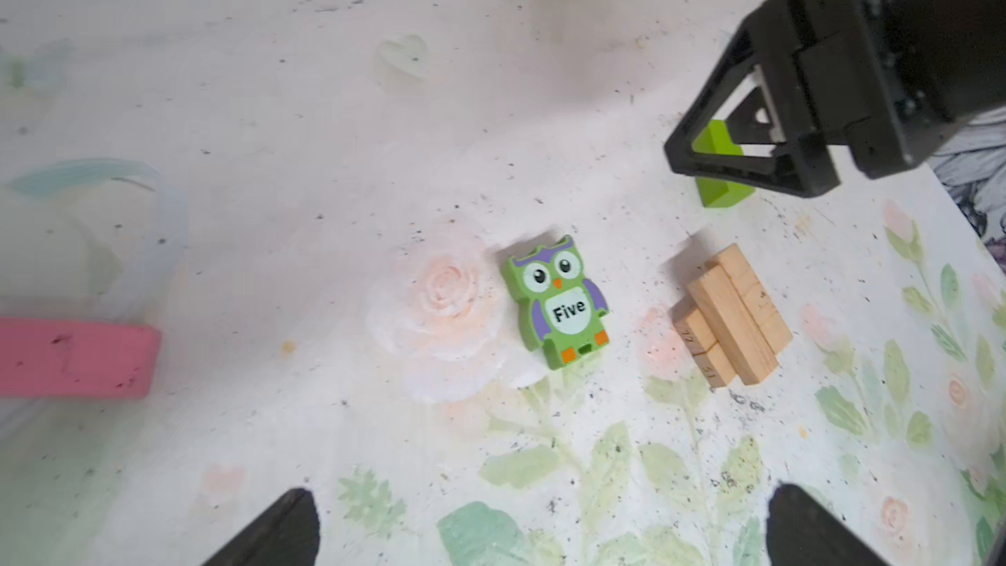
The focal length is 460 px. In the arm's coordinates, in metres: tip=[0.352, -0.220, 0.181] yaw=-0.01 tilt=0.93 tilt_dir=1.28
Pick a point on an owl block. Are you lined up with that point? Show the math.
Owl block: at (560, 300)
Where the gripper would land if it went straight down: (427, 490)
Offset right in the image ~ 0.067 m
Offset up in the image ~ 0.098 m
Image right, in the arm's axes = (cos(yaw), sin(yaw)) = (cos(-0.01), sin(-0.01)) = (1.000, -0.010)
Image up, in the arm's axes = (-sin(yaw), cos(yaw)) = (0.010, 1.000)
Move = offset right * image right + offset up * image up = 0.067 * (1.000, -0.010) + 0.098 * (0.010, 1.000) = (0.068, 0.097) m
Goal = tip + move = (0.352, -0.220) + (0.068, 0.097) = (0.420, -0.123) m
Length of the move = sqrt(0.068**2 + 0.097**2) = 0.118 m
Lined up (within 0.02 m)? 0.118 >= 0.02, so no
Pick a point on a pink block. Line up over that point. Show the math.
Pink block: at (19, 357)
Where the gripper would land if it went straight down: (427, 490)
Offset right in the image ~ -0.170 m
Offset up in the image ~ 0.049 m
Image right, in the arm's axes = (cos(yaw), sin(yaw)) = (cos(-0.01), sin(-0.01)) = (1.000, -0.010)
Image up, in the arm's axes = (-sin(yaw), cos(yaw)) = (0.010, 1.000)
Move = offset right * image right + offset up * image up = -0.170 * (1.000, -0.010) + 0.049 * (0.010, 1.000) = (-0.170, 0.051) m
Goal = tip + move = (0.352, -0.220) + (-0.170, 0.051) = (0.182, -0.169) m
Length of the move = sqrt((-0.170)**2 + 0.051**2) = 0.177 m
Lined up before the move (within 0.02 m)? 0.177 >= 0.02, so no
